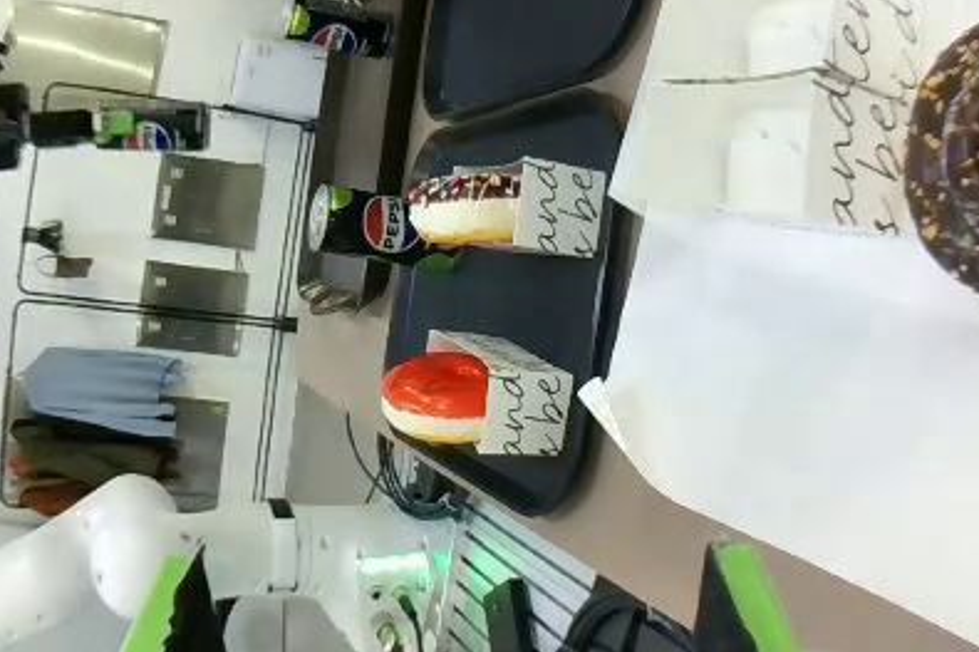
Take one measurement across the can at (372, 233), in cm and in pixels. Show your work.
Actual size ≈ 4.8 cm
Opposite edges: (369, 256), (379, 195)
Apparent size = √((379 − 369)² + (256 − 195)²) = 62 px
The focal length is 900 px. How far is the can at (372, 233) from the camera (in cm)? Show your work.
Distance from the camera = focal length × actual size / apparent size = 900 × 4.8 / 62 = 69.7 cm
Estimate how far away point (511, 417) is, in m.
0.525
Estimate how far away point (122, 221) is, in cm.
349.5
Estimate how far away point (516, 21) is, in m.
0.661
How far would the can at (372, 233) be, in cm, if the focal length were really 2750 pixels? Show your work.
Distance from the camera = focal length × actual size / apparent size = 2750 × 4.8 / 62 = 212.9 cm
